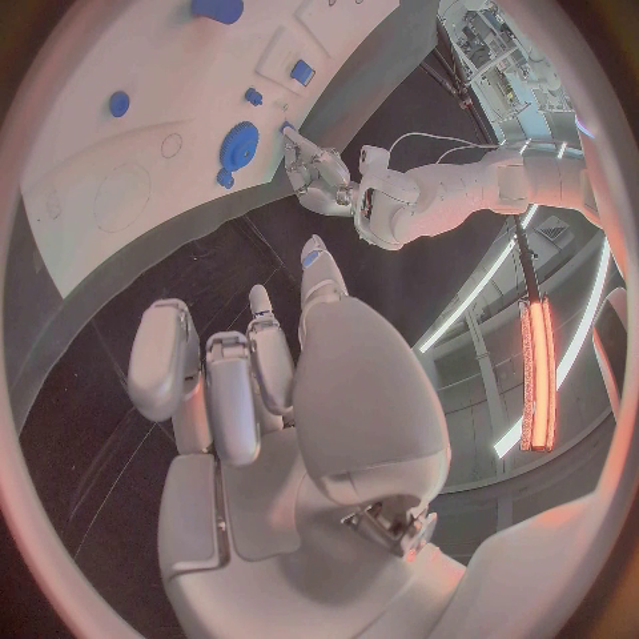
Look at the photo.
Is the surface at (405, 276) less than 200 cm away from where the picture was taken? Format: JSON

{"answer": true}

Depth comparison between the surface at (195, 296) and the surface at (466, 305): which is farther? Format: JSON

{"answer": "surface at (466, 305)"}

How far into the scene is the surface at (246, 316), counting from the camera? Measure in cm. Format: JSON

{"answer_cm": 78.7}

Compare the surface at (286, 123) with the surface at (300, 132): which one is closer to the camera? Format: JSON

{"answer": "surface at (286, 123)"}

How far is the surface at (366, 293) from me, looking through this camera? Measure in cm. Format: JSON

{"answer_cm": 112.7}

